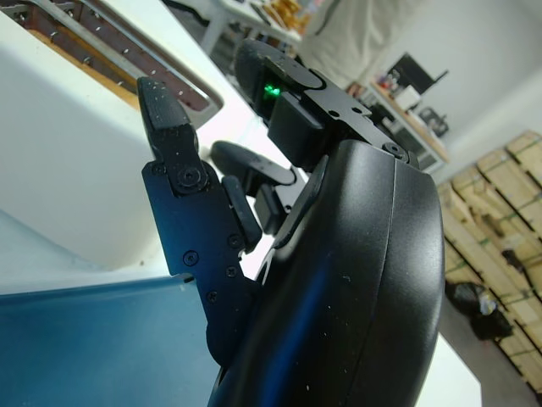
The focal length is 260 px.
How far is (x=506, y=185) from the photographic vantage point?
8.787ft

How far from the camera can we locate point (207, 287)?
69mm

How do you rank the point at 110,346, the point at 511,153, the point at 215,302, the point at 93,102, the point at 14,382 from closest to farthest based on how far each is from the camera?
the point at 215,302, the point at 93,102, the point at 14,382, the point at 110,346, the point at 511,153

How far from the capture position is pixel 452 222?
2631 millimetres

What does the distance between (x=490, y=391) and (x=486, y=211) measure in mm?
1745

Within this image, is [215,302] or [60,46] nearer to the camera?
[215,302]

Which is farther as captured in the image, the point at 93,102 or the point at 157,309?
the point at 157,309

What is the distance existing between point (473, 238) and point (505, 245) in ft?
1.094

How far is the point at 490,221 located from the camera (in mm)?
2683

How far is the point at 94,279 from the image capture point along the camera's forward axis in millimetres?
223

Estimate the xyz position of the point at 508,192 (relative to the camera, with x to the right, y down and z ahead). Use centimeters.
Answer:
(258.8, -8.8, 265.4)

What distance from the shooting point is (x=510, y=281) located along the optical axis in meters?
2.553

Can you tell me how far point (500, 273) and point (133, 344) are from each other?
11.558 feet

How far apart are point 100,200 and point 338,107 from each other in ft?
0.528

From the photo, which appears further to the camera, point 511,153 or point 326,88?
point 511,153

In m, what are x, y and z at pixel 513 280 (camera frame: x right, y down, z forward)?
(2.536, 0.810, 2.530)

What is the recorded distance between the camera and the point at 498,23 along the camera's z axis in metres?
3.119

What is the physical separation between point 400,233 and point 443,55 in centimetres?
478.3

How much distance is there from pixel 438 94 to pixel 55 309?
188.42 inches

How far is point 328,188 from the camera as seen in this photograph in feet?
0.220

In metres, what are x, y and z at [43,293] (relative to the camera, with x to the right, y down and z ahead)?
(-0.167, 0.071, 0.191)

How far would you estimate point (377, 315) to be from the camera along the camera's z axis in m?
0.053

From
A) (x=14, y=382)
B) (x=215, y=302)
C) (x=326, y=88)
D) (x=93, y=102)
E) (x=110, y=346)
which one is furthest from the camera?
(x=110, y=346)
